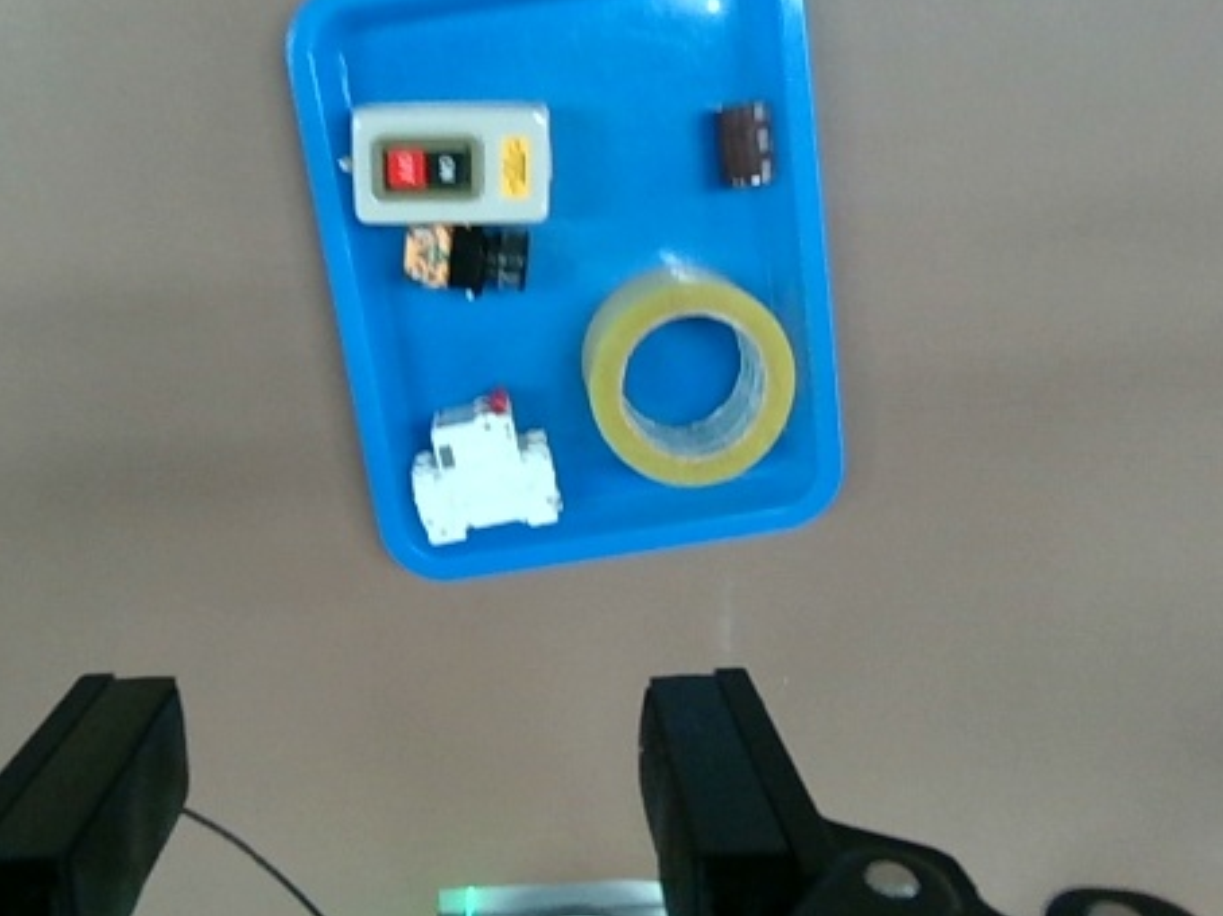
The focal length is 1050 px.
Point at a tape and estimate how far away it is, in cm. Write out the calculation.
Pixel: (707, 451)
Edges: (609, 298), (765, 454)
Span in the image = sqrt((765 - 609)^2 + (454 - 298)^2) = 221 px
Physical span ≈ 11.9 cm
Distance = focal length * physical span / span in the image = 1050 * 11.9 / 221 = 56.5 cm
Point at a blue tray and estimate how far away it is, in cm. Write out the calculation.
Pixel: (637, 33)
Edges: (332, 286), (820, 214)
Span in the image = sqrt((820 - 332)^2 + (286 - 214)^2) = 493 px
Physical span ≈ 26.1 cm
Distance = focal length * physical span / span in the image = 1050 * 26.1 / 493 = 55.6 cm
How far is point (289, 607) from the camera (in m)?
0.634
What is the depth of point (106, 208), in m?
0.574
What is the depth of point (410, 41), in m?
0.554
